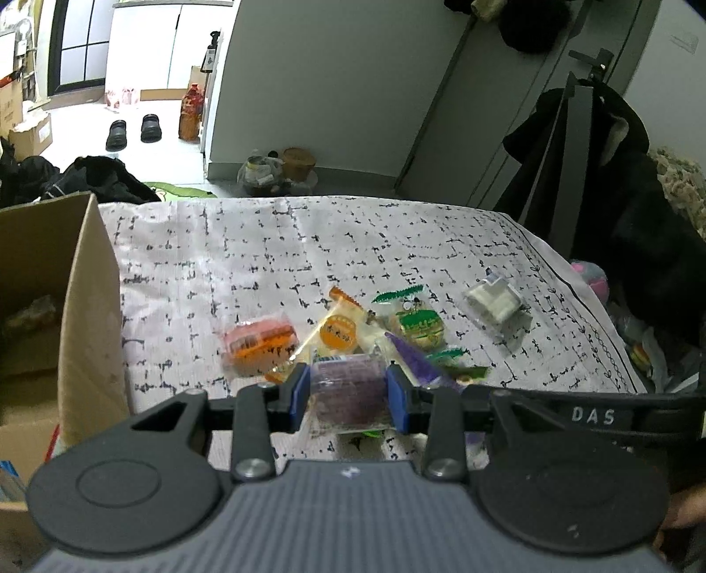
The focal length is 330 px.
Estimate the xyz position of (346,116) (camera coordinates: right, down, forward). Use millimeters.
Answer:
(-17, -741, 1230)

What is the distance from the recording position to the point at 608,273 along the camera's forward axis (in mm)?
439

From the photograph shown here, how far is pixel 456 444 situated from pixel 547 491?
0.084 ft

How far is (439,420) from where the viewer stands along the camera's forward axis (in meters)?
0.080

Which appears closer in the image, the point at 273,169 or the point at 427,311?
the point at 427,311

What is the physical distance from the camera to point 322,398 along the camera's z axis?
0.443 feet

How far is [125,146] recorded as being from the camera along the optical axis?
119.6 cm

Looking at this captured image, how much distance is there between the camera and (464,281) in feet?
1.243

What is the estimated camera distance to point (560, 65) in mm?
728

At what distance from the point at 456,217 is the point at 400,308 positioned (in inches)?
10.24

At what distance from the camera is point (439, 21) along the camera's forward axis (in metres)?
0.976

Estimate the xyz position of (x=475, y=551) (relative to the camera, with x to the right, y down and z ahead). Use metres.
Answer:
(0.019, 0.040, 0.036)

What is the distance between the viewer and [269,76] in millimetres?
986

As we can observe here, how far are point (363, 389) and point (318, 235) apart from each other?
0.827 feet

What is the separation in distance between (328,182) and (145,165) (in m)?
0.829

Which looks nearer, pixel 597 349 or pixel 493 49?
pixel 597 349

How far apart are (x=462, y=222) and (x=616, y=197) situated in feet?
0.977

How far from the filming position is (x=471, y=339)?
1.047 ft

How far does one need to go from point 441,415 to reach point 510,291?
0.311 meters

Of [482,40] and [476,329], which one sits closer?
[476,329]

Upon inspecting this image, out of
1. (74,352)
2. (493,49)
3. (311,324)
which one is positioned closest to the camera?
(74,352)

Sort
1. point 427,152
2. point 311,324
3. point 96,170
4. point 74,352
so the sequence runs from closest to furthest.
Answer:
point 74,352 < point 311,324 < point 96,170 < point 427,152

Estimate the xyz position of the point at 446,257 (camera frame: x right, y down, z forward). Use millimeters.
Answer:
(122, -46, 404)
